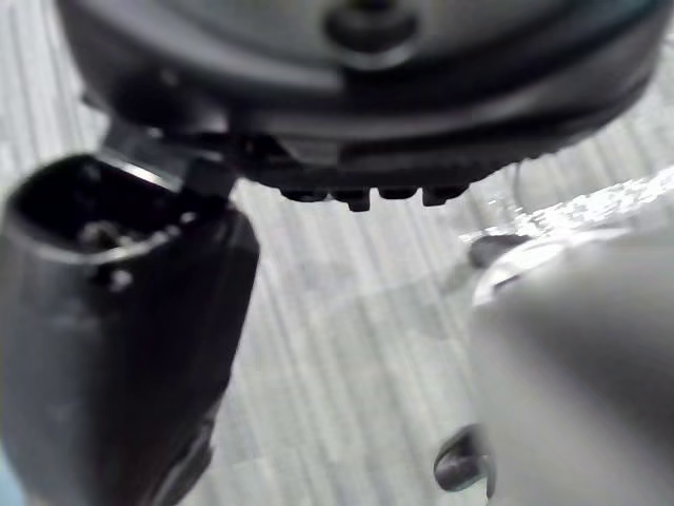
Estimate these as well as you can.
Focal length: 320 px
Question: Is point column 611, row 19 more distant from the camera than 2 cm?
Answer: yes

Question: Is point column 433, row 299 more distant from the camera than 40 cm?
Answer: yes

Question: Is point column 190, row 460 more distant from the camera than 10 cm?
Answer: no

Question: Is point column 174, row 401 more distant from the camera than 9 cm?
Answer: no

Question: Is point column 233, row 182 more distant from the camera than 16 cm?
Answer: no

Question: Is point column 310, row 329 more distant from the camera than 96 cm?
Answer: no

